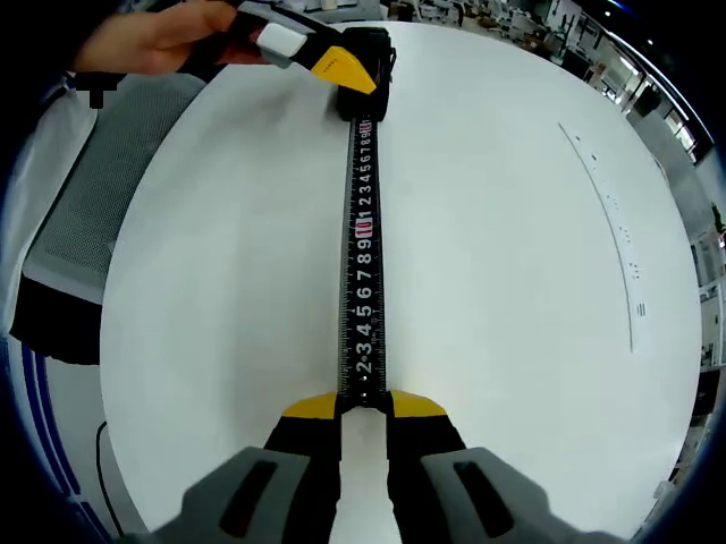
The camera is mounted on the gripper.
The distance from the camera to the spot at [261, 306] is 5.7 inches.
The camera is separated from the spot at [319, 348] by 5.4 inches.
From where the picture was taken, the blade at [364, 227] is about 5.5 inches away.
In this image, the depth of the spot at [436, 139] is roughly 7.1 inches.
